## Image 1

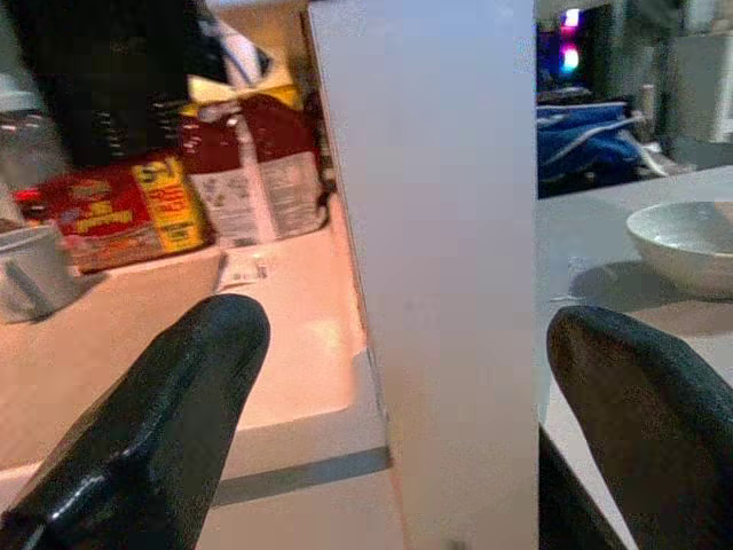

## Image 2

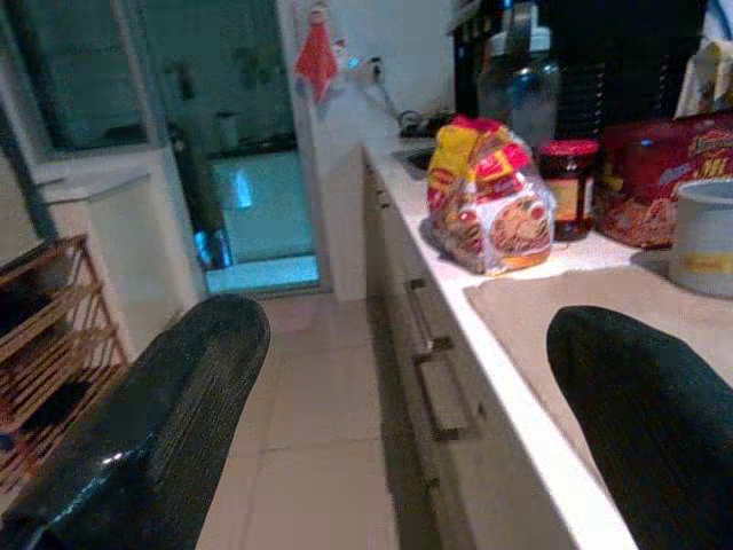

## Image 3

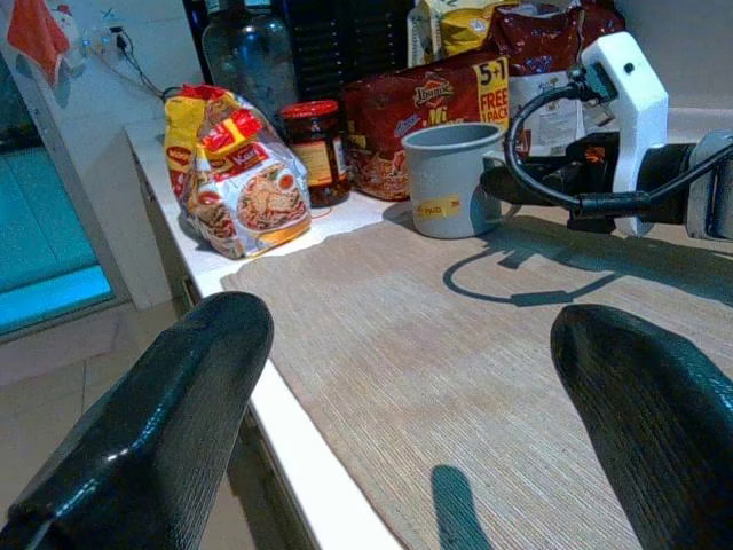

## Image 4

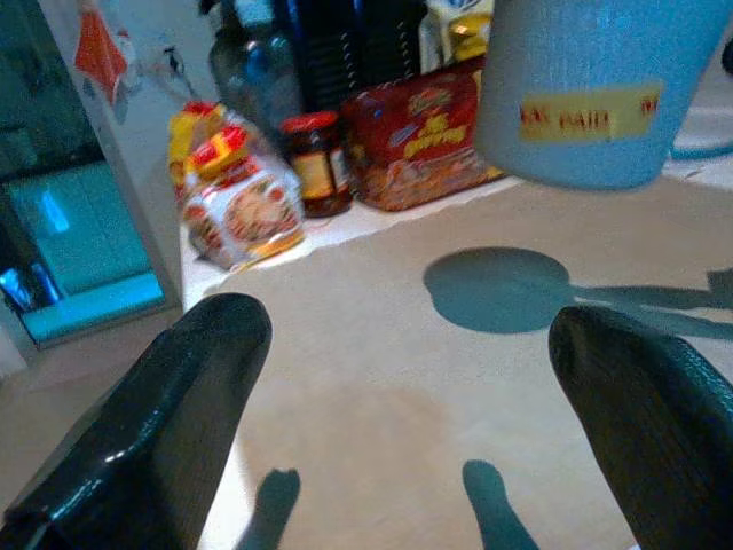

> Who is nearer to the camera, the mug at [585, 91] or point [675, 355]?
Point [675, 355]
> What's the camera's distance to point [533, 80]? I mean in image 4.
18.7 cm
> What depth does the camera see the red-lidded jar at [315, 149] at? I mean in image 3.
48.9 cm
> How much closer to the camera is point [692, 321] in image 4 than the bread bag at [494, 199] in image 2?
22.2 cm
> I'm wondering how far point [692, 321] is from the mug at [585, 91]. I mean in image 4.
14.4 cm
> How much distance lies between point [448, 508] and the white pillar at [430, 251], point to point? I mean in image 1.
17.8 cm
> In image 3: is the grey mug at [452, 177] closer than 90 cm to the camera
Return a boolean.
True
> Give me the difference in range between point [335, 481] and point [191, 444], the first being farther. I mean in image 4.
12.8 cm
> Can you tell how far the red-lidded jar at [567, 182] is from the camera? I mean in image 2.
51.4 cm
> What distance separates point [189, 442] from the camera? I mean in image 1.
6.8 cm
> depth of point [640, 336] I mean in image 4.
7.7 cm
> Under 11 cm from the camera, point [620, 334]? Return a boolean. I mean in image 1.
True
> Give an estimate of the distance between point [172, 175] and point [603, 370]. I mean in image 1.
55.2 cm
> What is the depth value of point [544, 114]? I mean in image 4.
18.9 cm
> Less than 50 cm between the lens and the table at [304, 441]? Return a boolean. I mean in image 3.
True
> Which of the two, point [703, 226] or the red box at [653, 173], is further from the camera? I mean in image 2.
The red box at [653, 173]
